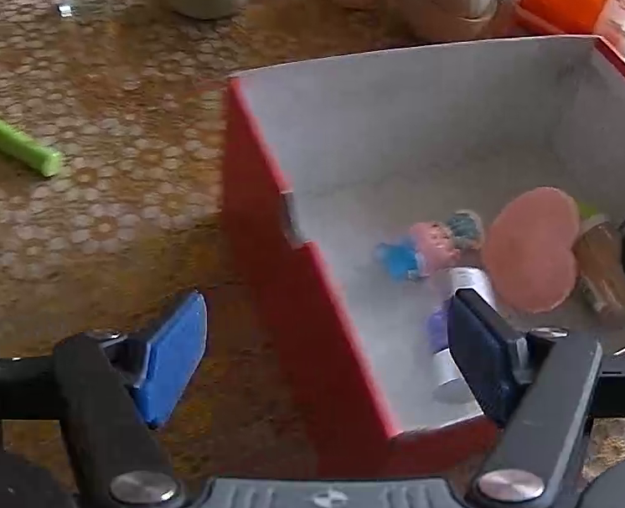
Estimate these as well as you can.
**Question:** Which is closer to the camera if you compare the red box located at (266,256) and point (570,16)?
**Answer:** the red box located at (266,256)

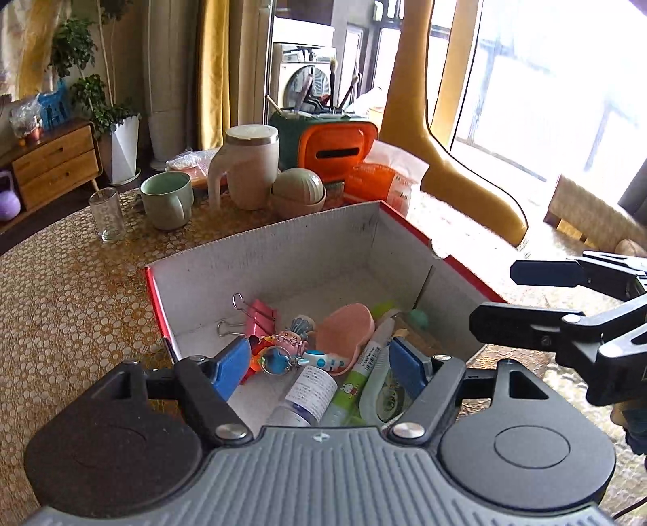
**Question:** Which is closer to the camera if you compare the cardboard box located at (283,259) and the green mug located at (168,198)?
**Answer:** the cardboard box

